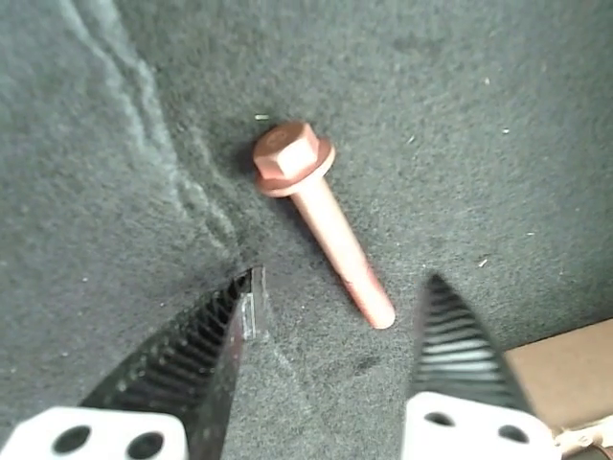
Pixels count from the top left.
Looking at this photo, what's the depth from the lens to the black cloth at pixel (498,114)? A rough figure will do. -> Roughly 0.12 meters.
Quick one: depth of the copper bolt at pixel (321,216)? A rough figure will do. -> Roughly 0.12 meters.
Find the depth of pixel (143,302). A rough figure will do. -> Somewhere near 0.13 meters.
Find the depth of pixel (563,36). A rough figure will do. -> Approximately 0.12 meters.
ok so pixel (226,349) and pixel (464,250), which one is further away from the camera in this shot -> My answer is pixel (464,250).
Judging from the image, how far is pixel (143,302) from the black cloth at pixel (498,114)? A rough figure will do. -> Estimated: 0.11 meters.
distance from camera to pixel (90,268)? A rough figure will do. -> Close to 0.12 meters.
